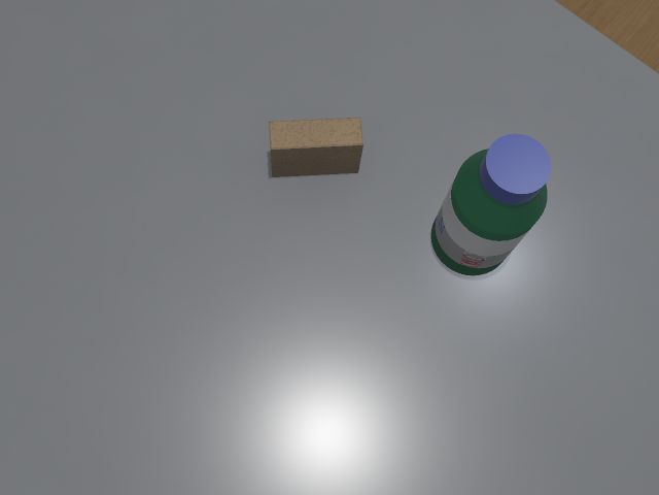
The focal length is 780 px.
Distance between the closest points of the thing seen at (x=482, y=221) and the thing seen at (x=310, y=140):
2.1 in
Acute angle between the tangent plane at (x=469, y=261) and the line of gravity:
0°
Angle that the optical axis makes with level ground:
72°
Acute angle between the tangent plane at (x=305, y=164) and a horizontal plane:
90°
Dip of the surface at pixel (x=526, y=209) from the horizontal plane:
64°
